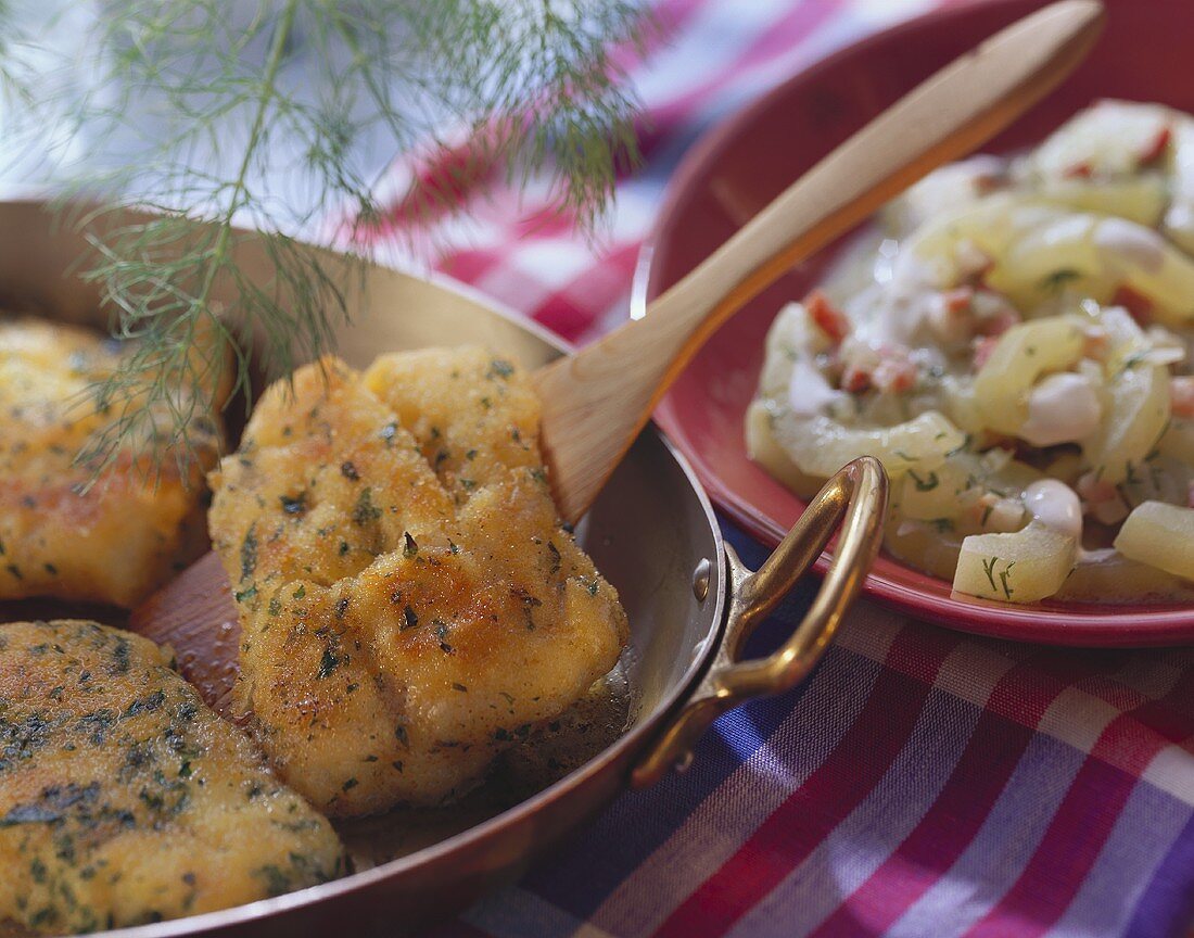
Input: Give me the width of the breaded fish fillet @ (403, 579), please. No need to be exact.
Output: Somewhere near 3 inches.
